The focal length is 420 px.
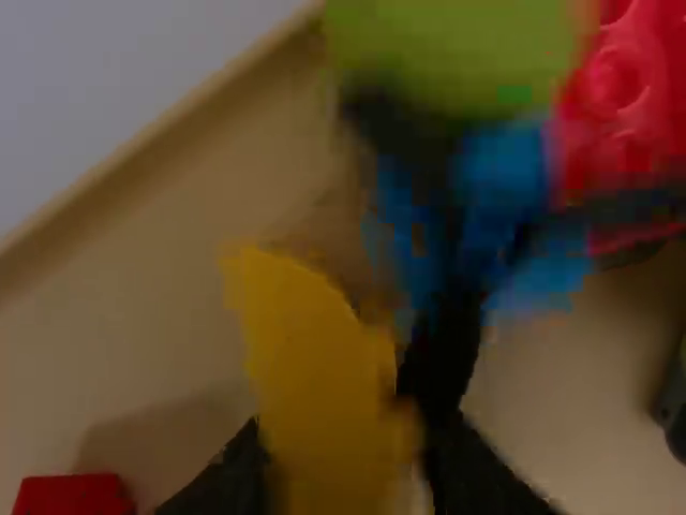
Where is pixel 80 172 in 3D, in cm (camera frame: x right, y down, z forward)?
(-6.4, -2.1, 9.8)

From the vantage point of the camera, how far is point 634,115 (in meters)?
0.083

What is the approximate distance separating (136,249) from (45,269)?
23mm

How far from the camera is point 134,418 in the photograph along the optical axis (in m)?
0.103

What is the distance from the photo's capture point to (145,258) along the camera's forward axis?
9.9 centimetres

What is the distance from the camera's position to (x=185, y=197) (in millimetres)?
98

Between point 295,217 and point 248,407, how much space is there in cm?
4.8

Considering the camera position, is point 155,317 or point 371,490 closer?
point 371,490

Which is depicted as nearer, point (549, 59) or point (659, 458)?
point (549, 59)

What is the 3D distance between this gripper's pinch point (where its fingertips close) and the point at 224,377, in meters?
0.033

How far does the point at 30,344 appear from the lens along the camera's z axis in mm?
102

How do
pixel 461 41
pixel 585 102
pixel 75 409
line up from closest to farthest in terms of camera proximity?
1. pixel 461 41
2. pixel 585 102
3. pixel 75 409

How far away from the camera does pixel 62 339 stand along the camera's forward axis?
0.333ft

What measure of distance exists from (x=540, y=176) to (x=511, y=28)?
26 millimetres

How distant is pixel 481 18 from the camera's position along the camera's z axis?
0.062 m

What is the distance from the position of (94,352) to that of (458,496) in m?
0.089

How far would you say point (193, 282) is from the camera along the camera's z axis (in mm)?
100

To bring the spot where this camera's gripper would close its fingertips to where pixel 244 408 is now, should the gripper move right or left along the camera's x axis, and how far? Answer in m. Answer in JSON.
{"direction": "left", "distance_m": 0.027}

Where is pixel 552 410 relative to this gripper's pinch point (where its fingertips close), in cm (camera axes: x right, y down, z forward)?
(4.8, 0.2, 0.6)

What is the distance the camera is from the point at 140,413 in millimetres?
103

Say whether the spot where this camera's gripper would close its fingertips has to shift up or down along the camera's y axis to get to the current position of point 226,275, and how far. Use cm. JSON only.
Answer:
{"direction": "up", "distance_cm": 3.1}

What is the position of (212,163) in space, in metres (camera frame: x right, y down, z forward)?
(-0.032, -0.023, 0.097)

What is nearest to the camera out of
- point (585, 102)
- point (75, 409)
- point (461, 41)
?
point (461, 41)

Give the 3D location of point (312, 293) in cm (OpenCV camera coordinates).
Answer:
(-0.7, 0.5, 6.9)

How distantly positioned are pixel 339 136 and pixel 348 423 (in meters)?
0.061

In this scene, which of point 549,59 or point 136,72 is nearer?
point 549,59
